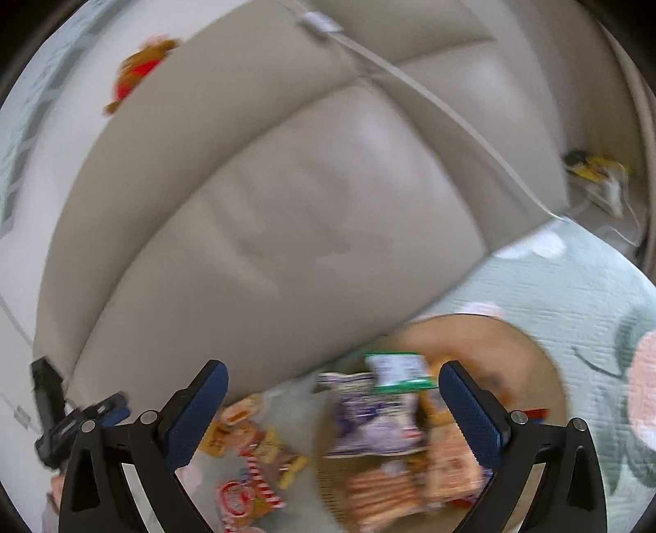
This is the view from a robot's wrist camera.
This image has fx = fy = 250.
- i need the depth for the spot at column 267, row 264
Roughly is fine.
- 319 millimetres
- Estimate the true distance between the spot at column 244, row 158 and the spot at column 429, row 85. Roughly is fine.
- 275 millimetres
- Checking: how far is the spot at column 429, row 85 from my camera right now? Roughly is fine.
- 245 millimetres
